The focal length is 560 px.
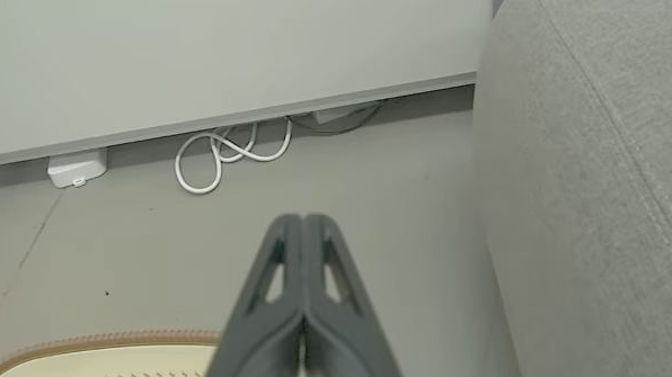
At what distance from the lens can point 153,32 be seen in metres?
0.772

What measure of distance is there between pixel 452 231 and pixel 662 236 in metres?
0.475

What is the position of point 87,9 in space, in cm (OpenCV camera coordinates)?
(-34.4, -24.8, 74.5)

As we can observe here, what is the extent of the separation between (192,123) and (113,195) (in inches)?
7.10

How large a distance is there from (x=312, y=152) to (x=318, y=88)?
0.105 meters

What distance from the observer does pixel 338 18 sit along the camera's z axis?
772mm

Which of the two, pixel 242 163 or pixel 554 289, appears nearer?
pixel 554 289

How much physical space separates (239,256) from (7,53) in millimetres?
458

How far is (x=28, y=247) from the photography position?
82.9 cm

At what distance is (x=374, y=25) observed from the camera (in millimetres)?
782

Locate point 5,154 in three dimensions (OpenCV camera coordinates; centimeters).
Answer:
(-56.5, -5.8, 90.5)

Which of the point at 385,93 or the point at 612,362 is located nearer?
the point at 612,362

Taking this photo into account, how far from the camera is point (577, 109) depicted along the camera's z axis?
0.328 m

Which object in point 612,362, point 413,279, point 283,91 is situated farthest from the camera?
point 283,91

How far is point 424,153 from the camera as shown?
2.767 feet

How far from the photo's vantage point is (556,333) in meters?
0.317

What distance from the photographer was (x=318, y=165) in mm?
860

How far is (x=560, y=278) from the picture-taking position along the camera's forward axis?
30.8 centimetres

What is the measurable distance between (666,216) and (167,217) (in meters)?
0.708

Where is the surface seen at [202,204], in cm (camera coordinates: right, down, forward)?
(-20.8, 2.5, 83.8)

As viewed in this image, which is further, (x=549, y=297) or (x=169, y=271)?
(x=169, y=271)

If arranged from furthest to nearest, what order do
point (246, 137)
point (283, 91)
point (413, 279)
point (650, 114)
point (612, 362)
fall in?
point (246, 137) > point (283, 91) > point (413, 279) > point (650, 114) > point (612, 362)

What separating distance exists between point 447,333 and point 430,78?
404 millimetres
